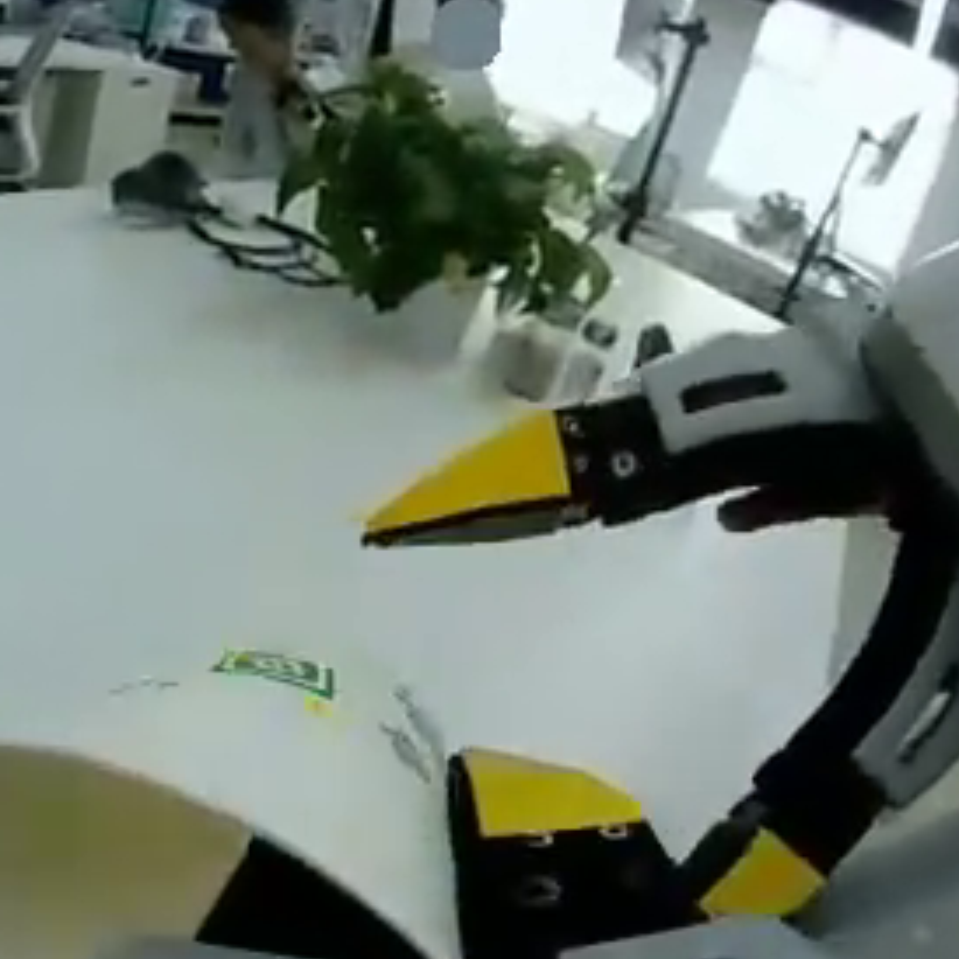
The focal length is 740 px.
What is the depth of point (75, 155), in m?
2.718
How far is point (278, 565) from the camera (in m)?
0.490
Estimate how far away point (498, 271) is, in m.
0.833
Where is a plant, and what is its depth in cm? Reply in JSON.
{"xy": [428, 197], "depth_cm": 72.4}
